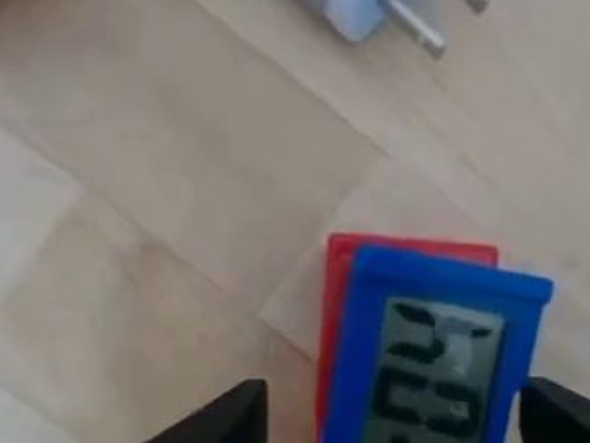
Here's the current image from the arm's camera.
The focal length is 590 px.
how to center the jaws on the blue digital clock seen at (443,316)? left or right, up or down, how much
Answer:
right 1 centimetre / up 2 centimetres
